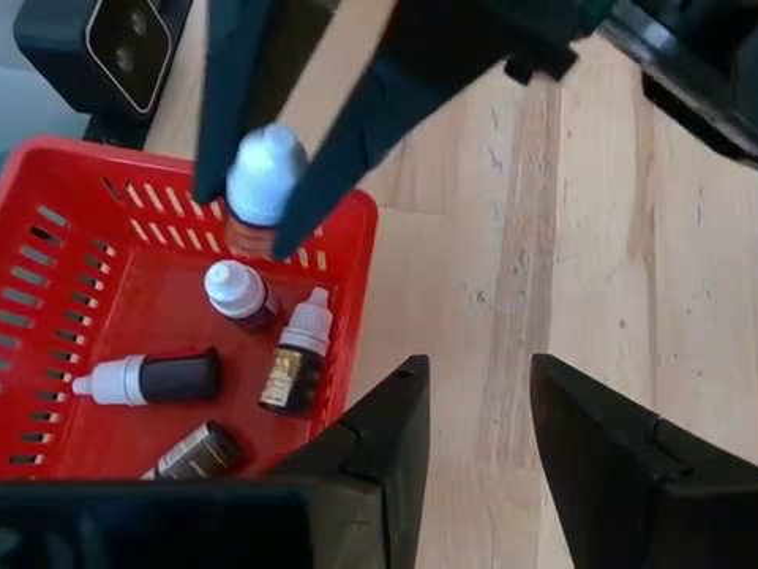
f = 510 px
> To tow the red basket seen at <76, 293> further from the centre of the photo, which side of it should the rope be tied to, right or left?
Left.
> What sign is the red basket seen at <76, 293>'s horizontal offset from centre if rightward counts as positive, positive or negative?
Negative.
